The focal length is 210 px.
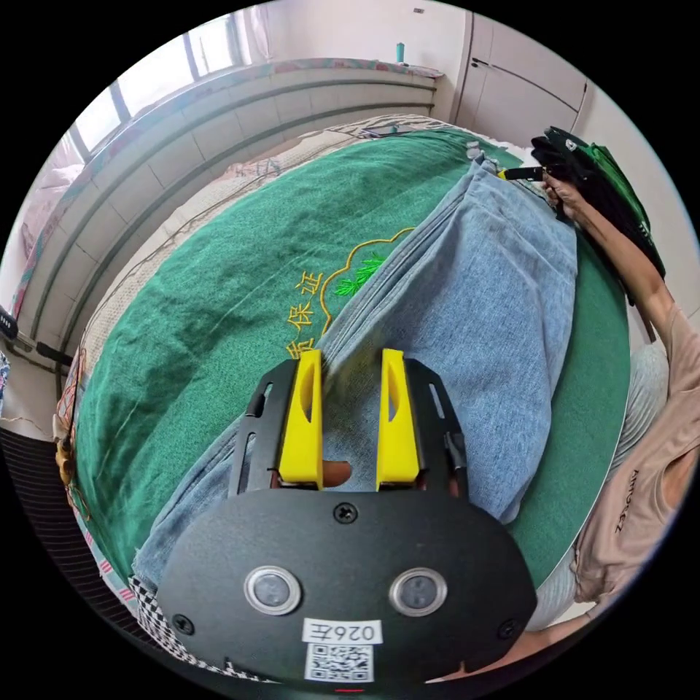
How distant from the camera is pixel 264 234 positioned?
0.778 ft

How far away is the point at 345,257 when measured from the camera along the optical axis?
239 mm

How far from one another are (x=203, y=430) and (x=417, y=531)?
23.4 centimetres

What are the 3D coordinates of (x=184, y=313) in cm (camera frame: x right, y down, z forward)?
(-21.7, -5.6, 21.1)

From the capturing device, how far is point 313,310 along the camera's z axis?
0.724 ft

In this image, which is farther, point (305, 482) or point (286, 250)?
point (286, 250)

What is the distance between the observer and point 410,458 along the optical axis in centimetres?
6.7

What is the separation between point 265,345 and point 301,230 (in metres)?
0.165

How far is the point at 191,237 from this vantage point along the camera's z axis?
0.245m

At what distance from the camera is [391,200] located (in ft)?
0.887

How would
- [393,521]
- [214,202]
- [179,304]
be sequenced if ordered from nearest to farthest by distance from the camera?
[393,521]
[179,304]
[214,202]

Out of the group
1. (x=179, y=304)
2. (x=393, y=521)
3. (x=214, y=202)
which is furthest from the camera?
(x=214, y=202)

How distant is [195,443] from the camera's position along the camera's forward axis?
0.587 feet

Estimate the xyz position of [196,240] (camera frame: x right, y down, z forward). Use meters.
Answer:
(-0.246, -0.183, 0.238)

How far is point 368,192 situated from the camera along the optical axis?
26.9 centimetres

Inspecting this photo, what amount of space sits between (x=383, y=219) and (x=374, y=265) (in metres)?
0.094

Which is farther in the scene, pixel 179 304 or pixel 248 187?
pixel 248 187

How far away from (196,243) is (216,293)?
12.2cm

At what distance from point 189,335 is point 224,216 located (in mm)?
207

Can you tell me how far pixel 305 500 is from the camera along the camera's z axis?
0.049m

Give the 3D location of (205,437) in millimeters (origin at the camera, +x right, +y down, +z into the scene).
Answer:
(-159, 89, 180)

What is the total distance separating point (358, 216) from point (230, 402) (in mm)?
295

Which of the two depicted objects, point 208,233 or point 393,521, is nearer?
point 393,521
